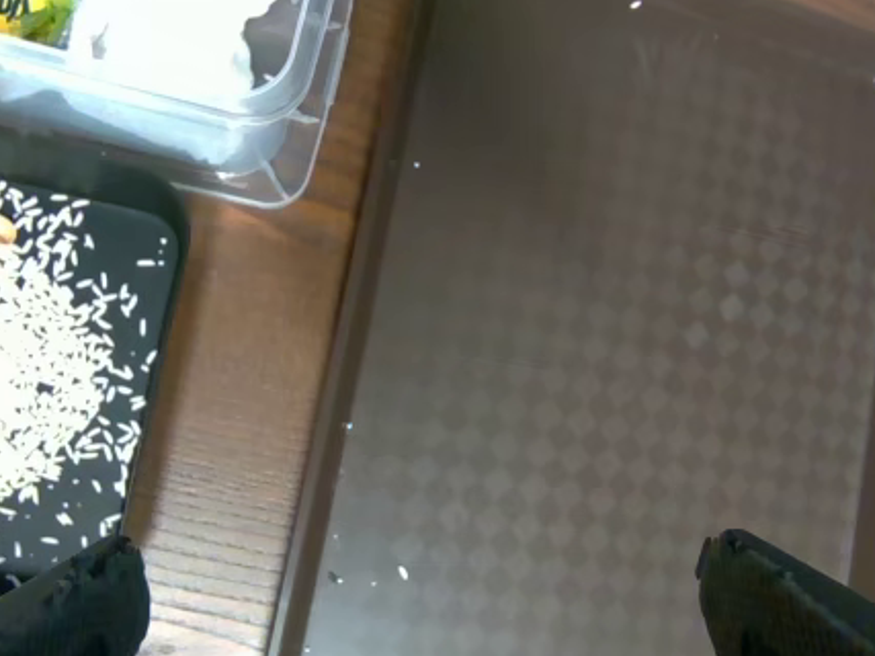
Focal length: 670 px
hand lateral shift for the dark brown serving tray at pixel x=630, y=349 (millimetres; use signs: + is right):
104
the dark brown serving tray at pixel x=630, y=349 ahead of fingertips along the tool axis (millimetres):
220
